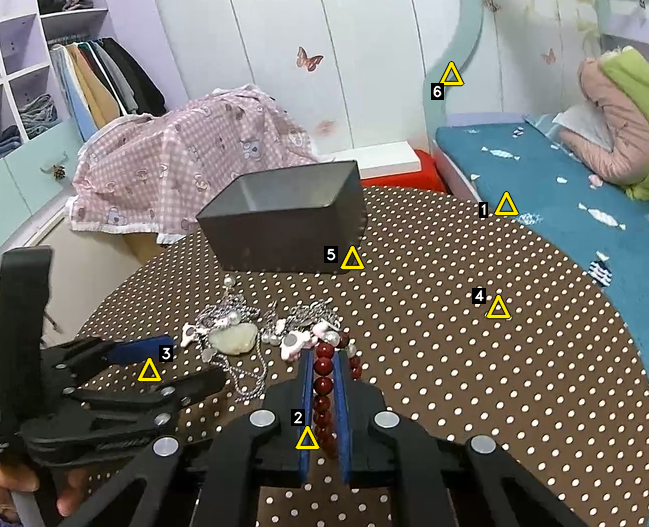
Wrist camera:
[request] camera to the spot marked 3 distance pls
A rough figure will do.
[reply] 9 in
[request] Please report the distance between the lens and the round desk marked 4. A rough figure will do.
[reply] 8 in
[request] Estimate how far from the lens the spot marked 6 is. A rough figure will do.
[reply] 46 in
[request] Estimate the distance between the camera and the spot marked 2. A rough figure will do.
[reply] 3 in
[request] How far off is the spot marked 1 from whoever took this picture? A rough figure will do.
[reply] 31 in
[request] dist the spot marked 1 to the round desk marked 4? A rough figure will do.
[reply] 29 in
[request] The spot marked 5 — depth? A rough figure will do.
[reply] 11 in
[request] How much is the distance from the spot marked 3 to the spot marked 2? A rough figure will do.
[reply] 9 in
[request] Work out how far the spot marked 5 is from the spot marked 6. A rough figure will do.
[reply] 54 in
